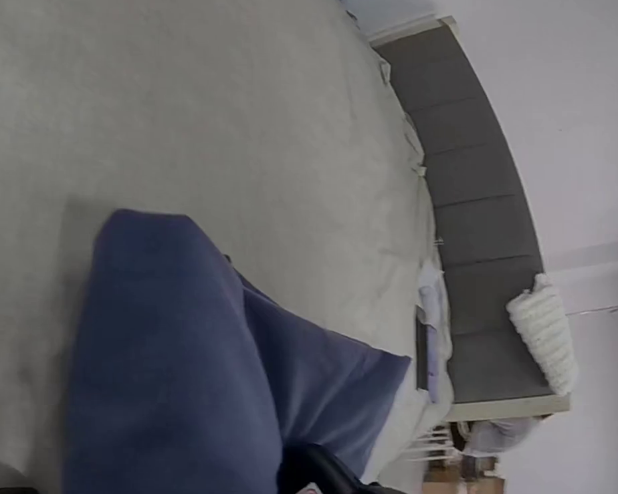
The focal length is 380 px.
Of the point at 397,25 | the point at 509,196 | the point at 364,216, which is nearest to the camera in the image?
the point at 364,216

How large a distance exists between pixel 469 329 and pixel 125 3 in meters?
0.904

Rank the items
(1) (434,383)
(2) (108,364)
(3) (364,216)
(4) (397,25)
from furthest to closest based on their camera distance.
(4) (397,25), (1) (434,383), (3) (364,216), (2) (108,364)

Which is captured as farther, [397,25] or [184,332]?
[397,25]

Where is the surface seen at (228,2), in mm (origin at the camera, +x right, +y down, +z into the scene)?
(-47, -191, 254)

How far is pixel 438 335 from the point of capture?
83.0cm

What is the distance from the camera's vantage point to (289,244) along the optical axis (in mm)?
247

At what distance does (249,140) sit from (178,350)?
157 mm

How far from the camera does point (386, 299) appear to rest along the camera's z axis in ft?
1.625

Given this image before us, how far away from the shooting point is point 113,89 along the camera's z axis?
0.130 meters

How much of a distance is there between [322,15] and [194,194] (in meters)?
0.575

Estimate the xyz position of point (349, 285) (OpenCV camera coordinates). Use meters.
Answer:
(0.038, 0.034, 0.354)

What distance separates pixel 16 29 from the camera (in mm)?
91

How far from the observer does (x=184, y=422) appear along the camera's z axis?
9.4 cm

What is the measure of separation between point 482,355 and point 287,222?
0.766 m

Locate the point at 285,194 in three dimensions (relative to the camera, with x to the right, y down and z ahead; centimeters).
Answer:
(-1.5, -3.6, 25.7)

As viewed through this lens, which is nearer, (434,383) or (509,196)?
(434,383)

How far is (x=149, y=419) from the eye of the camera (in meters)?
0.090

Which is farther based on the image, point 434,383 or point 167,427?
point 434,383

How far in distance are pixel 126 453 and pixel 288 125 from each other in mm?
260

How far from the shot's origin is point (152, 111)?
0.150 metres

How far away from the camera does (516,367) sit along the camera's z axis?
79.4 cm

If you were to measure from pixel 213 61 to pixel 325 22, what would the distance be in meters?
0.471
